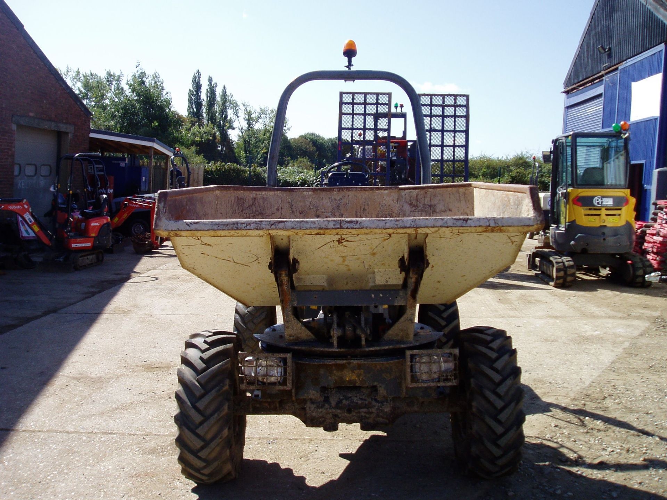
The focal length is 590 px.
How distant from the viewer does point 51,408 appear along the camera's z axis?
4477 millimetres

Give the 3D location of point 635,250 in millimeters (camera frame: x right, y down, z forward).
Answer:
(5937, 10, 11594)

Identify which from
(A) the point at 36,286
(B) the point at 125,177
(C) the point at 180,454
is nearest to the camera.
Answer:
(C) the point at 180,454

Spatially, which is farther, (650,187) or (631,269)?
(650,187)

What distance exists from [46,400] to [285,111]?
9.72 feet

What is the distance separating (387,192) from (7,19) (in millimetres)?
12506

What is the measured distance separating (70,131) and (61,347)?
1100cm

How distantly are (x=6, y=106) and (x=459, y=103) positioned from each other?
9.87m

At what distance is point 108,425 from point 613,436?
3.51 meters

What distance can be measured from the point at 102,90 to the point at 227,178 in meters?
25.6

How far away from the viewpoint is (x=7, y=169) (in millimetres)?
13180

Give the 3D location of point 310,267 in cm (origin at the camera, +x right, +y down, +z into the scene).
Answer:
(-12, 9, 307)

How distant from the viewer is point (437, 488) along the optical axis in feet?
10.9

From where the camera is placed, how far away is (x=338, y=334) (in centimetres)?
316

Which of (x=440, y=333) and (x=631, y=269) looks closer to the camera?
(x=440, y=333)

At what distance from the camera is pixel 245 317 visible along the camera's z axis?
4691 mm

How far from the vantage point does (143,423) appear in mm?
4219

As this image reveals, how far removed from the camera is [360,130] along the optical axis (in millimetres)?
10898

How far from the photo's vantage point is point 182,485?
338cm

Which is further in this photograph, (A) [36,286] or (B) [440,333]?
(A) [36,286]

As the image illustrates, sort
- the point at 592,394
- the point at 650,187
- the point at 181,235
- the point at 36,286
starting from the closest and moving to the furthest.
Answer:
the point at 181,235 < the point at 592,394 < the point at 36,286 < the point at 650,187

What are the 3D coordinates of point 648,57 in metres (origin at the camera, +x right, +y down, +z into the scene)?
(7.72, -4.73, 14.48)

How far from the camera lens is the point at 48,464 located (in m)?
3.59
